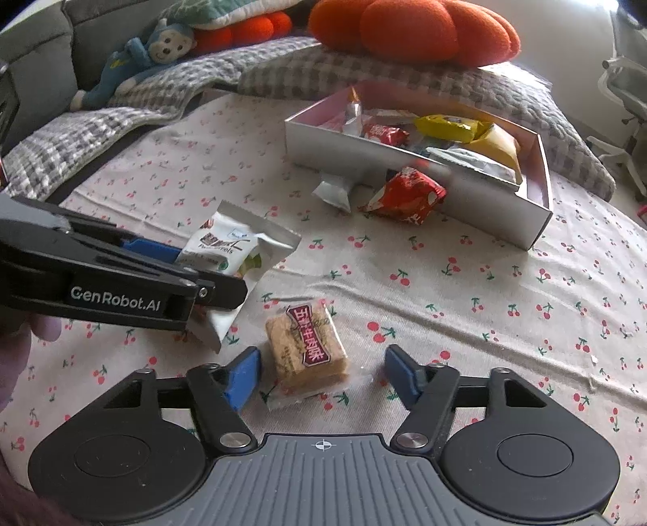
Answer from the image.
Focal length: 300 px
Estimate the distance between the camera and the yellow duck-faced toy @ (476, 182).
no yellow duck-faced toy in this image
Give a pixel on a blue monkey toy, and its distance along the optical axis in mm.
(141, 53), 433 mm
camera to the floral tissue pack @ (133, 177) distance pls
floral tissue pack not visible
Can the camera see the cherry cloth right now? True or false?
true
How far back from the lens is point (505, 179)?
195 mm
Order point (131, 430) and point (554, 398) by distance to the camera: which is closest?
point (131, 430)
